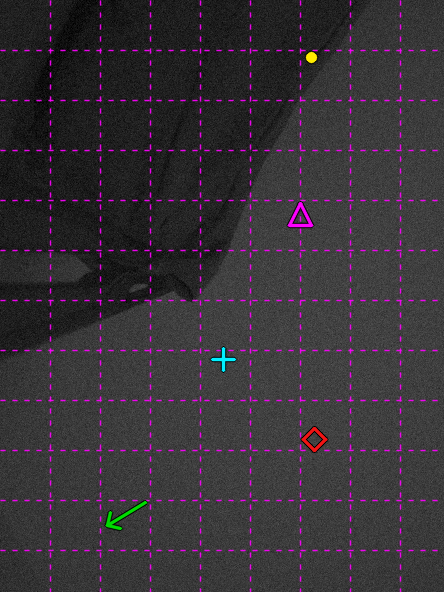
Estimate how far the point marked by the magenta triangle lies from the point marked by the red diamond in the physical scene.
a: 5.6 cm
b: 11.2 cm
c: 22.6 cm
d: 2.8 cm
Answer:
b
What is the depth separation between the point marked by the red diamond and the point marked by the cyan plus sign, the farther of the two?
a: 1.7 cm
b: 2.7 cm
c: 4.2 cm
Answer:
b
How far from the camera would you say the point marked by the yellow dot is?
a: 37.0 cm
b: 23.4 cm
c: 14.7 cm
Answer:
c
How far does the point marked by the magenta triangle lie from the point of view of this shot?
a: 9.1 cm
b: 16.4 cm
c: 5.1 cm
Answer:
b
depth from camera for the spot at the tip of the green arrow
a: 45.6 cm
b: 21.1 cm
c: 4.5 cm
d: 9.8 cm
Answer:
b
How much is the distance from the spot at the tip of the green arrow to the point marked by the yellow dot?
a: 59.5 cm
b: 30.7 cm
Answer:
b
